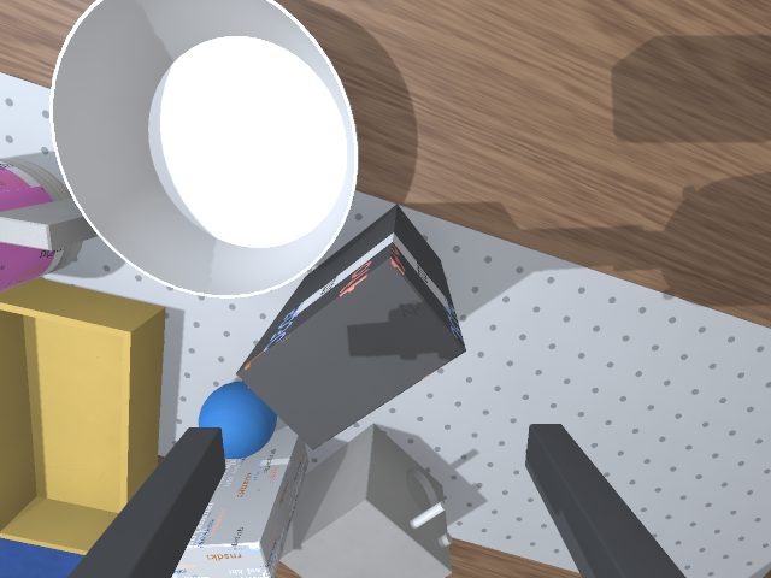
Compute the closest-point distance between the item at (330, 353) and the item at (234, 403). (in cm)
7
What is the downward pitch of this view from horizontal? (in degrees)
70
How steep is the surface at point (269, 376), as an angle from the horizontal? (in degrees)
0
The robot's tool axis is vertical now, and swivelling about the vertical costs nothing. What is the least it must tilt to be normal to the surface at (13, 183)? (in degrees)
90
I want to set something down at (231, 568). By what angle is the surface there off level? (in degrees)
0
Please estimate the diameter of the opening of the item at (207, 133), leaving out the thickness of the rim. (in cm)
13
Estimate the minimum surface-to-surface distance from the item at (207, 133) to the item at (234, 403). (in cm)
8
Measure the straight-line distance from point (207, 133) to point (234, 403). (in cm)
15
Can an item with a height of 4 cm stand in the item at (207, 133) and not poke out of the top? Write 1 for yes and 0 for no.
1
